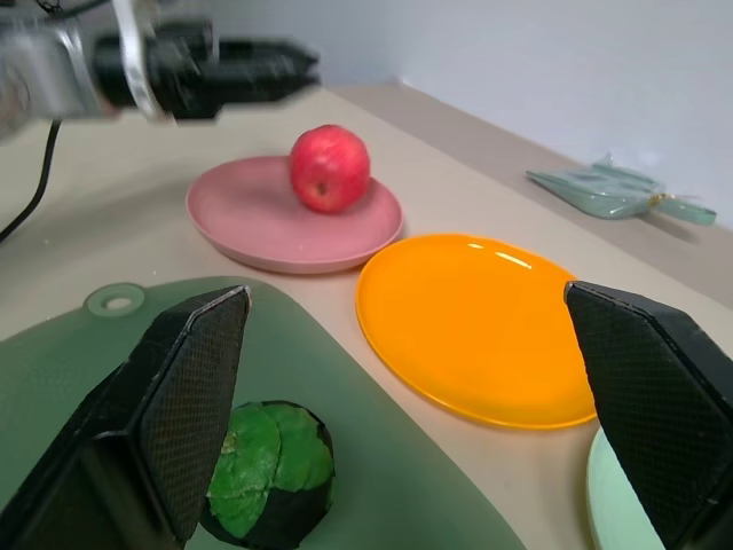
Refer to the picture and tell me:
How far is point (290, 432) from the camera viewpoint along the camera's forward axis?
181mm

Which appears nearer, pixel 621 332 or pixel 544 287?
pixel 621 332

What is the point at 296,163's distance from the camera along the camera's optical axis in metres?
0.408

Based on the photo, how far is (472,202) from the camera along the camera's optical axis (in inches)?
19.77

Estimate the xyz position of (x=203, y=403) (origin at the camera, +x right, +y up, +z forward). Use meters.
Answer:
(-0.026, -0.022, 0.075)

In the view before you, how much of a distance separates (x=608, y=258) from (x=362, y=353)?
0.288 meters

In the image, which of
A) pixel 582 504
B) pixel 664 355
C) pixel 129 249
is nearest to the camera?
pixel 664 355

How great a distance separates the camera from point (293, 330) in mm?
305

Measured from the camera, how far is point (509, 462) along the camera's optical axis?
0.248 meters

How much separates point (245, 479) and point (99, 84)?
0.255 meters

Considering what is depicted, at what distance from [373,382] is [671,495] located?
0.217 m

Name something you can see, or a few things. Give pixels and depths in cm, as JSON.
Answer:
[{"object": "pink plate", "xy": [252, 224], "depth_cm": 40.1}]

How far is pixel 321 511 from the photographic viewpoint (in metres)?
0.190

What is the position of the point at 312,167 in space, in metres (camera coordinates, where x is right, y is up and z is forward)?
(-0.043, 0.093, 0.398)

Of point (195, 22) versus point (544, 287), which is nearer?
point (195, 22)

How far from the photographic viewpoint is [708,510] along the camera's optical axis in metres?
0.061

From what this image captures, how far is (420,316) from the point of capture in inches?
13.07

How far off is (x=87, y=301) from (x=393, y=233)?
0.786ft
